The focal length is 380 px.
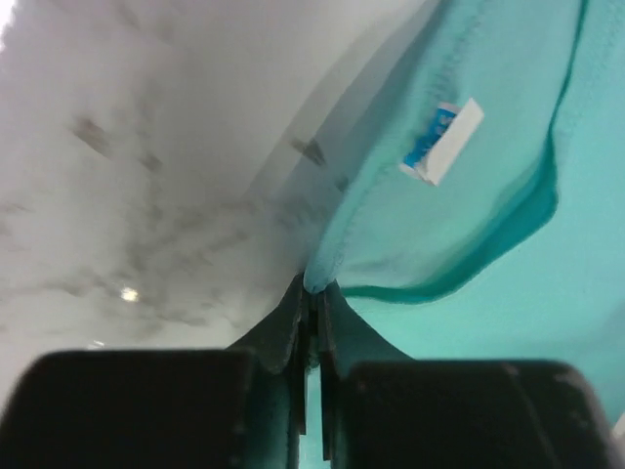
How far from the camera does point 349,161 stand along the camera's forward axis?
135 mm

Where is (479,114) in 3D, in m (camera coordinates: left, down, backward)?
(-0.059, -0.045, -0.140)

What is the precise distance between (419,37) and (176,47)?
76 millimetres

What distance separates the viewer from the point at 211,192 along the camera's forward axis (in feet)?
0.390

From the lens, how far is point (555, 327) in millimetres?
250

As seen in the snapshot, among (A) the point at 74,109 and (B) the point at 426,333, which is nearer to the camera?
(A) the point at 74,109

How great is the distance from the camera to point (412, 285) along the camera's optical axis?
0.593 ft

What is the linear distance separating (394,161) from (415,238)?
40 millimetres

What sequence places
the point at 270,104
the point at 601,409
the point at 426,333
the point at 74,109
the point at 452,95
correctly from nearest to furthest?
the point at 601,409, the point at 74,109, the point at 270,104, the point at 452,95, the point at 426,333

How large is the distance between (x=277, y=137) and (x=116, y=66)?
1.84 inches

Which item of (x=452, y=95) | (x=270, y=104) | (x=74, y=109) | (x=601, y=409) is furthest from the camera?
(x=452, y=95)

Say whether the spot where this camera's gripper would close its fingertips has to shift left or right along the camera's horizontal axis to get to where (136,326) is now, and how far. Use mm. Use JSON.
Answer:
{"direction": "left", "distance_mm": 61}

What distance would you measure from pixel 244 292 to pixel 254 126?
2.43 inches

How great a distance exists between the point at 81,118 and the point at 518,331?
0.248 m

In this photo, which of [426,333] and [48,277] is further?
[426,333]

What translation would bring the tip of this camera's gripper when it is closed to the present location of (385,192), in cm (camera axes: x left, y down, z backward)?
(-2.7, -3.5, 0.2)

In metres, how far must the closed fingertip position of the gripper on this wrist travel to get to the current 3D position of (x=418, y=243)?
0.051

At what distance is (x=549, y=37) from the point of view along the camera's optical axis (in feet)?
0.468

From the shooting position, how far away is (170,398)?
33 millimetres

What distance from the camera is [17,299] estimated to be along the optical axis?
10.9cm

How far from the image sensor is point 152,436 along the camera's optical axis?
0.101ft

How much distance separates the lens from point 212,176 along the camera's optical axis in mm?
116

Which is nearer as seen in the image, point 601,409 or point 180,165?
point 601,409

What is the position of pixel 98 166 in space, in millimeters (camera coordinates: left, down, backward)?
(59, -19, -101)

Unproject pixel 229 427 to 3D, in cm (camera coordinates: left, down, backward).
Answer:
(0.9, 2.0, -3.9)

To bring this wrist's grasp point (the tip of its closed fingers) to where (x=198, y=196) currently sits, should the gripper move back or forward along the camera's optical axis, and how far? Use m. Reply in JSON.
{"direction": "back", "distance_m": 0.032}

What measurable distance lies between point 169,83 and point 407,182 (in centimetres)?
9.1
